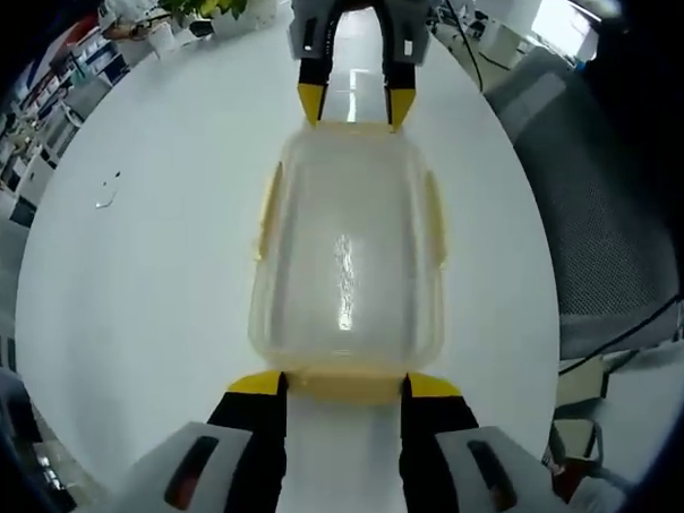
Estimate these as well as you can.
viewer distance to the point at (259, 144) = 0.24m
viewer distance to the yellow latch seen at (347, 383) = 0.11m
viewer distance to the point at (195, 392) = 0.15m
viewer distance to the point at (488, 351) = 0.17m
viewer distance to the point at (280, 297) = 0.18m
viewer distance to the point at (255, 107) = 0.26m
